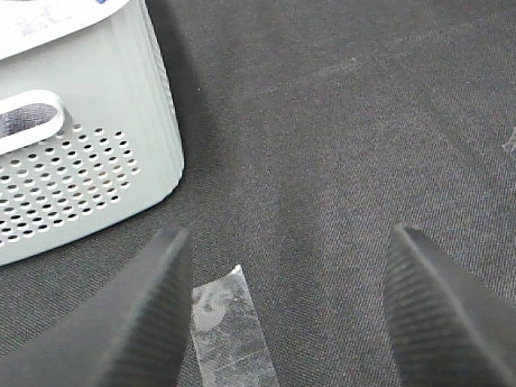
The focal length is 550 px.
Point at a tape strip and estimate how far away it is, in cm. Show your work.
Location: (239, 377)
Edges: (199, 361), (264, 340)
Apparent size = sqrt((264 - 199)^2 + (361 - 340)^2) = 68 px
Actual size ≈ 4.4 cm
Distance from the camera = focal length * actual size / apparent size = 550 * 4.4 / 68 = 35.6 cm
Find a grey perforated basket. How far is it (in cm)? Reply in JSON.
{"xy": [20, 196], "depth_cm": 36.2}
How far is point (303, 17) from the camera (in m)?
0.587
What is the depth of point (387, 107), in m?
0.499
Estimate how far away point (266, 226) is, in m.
0.427
